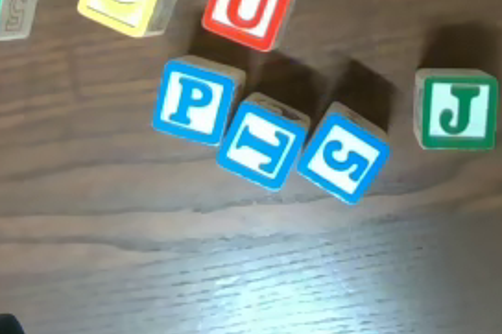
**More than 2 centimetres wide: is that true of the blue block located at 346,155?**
Yep.

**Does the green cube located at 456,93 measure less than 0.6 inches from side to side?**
Nope.

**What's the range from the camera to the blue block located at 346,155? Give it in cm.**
Somewhere near 25 centimetres.

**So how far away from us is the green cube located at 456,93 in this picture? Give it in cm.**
24 centimetres from the camera.

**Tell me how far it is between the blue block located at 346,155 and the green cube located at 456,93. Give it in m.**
It comes to 0.05 metres.

